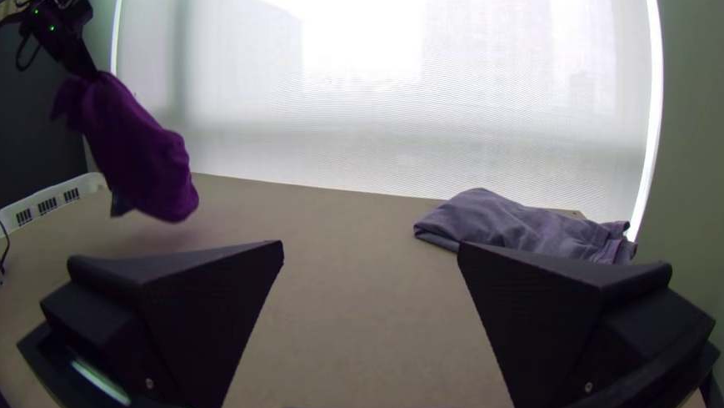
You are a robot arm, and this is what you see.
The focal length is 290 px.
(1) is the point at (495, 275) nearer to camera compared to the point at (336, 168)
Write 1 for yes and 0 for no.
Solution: 1
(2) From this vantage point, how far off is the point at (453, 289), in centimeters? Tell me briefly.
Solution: That's 30.3 centimeters.
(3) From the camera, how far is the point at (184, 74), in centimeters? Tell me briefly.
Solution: Roughly 68.9 centimeters from the viewpoint.
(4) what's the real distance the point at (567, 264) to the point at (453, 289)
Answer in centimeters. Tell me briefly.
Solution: My estimate is 26.4 centimeters.
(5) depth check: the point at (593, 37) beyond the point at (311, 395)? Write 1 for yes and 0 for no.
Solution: 1
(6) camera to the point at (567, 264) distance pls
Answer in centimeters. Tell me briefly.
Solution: Looks like 5.7 centimeters.
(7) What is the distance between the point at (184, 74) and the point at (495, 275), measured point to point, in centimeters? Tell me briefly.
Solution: Somewhere around 94.1 centimeters.
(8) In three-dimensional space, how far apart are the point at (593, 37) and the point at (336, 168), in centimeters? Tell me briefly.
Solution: About 67.8 centimeters.
